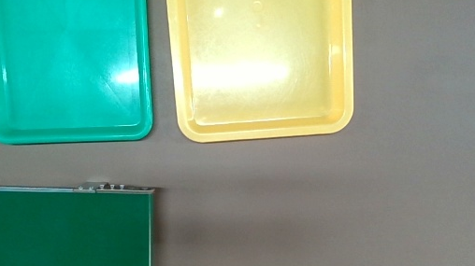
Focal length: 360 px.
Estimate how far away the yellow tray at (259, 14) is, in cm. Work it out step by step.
Actual size ≈ 26.4 cm
Edges: (171, 43), (350, 40)
Apparent size = sqrt((350 - 171)^2 + (43 - 40)^2) = 179 px
Depth = focal length * actual size / apparent size = 360 * 26.4 / 179 = 53.1 cm
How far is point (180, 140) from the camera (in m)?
0.57
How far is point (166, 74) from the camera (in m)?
0.56
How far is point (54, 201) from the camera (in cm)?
51.7
